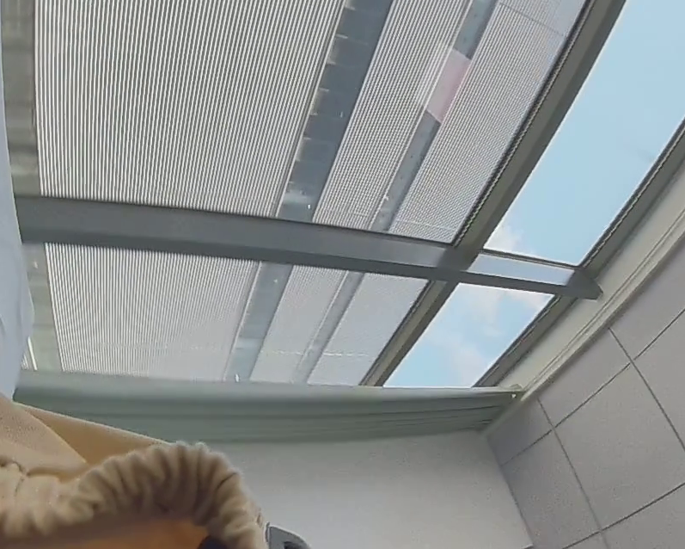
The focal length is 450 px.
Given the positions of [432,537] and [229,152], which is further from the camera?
[432,537]

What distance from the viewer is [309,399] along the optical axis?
2.002 metres

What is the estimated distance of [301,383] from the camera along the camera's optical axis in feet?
7.019

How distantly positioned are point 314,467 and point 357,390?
0.492m

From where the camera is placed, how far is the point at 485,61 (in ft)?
4.440

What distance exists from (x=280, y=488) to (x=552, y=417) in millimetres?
1597

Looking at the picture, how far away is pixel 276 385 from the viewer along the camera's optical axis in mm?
1966

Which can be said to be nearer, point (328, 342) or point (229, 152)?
point (229, 152)

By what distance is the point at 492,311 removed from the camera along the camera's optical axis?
7.777 ft

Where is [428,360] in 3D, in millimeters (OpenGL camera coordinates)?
(486, -468, -2483)

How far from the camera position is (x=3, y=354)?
3.164 ft

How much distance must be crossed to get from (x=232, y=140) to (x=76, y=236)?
0.561 metres

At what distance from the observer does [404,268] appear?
1.698 metres

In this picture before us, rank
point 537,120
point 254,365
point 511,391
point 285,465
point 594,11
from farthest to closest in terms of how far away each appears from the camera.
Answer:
point 511,391 → point 285,465 → point 254,365 → point 537,120 → point 594,11

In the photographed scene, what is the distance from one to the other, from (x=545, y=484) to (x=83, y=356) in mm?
2540

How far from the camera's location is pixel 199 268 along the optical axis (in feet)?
4.809

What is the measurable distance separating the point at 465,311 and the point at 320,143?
1.269m

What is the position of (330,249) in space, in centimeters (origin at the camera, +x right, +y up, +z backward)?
(-4.1, 8.9, -157.1)

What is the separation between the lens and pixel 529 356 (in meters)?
2.696

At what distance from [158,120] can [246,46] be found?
12.86 inches

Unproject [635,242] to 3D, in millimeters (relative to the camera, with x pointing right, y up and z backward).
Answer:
(1521, 177, -2165)

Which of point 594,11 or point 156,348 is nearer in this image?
point 594,11

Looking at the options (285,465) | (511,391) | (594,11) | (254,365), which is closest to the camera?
(594,11)
